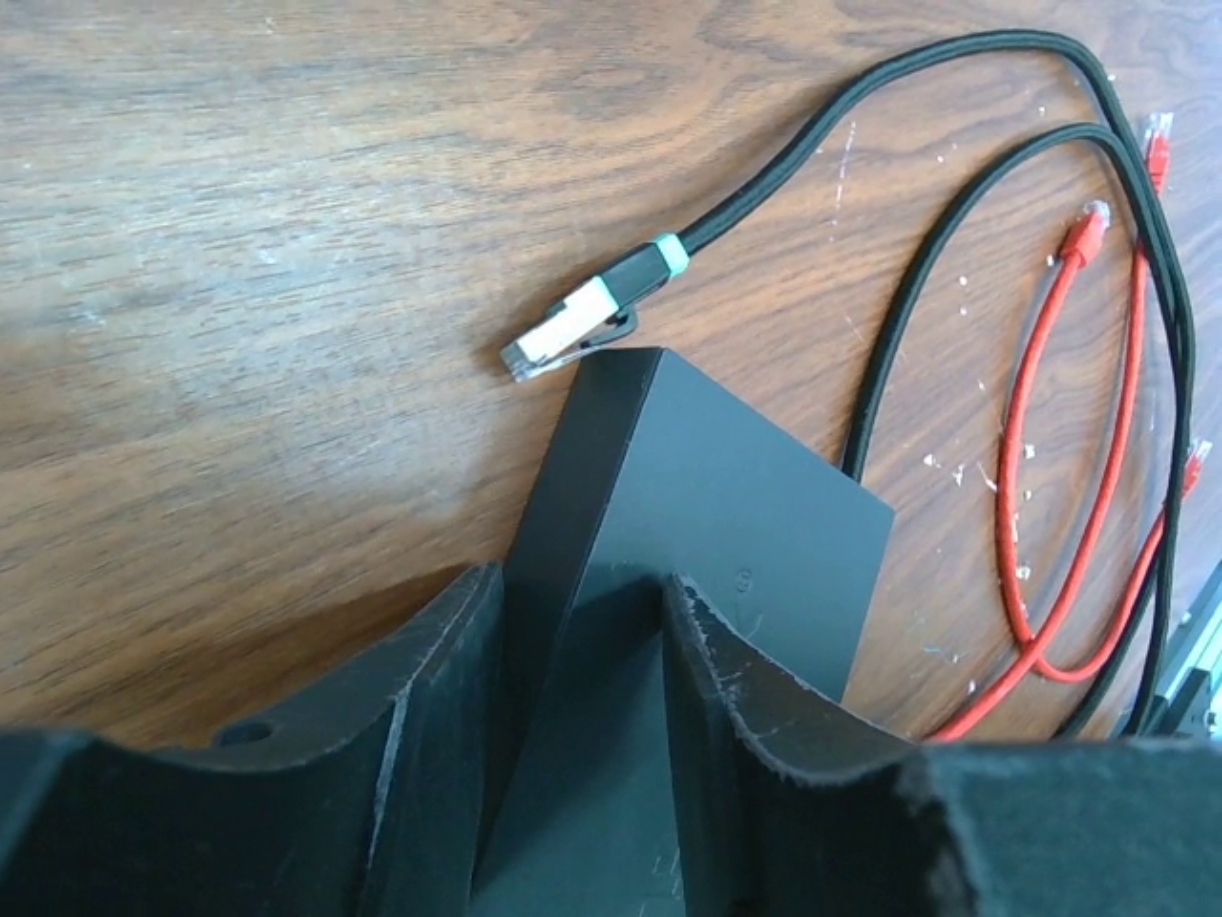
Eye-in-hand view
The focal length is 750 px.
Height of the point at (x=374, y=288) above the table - 0.00 meters.
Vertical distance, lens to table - 0.13 meters.
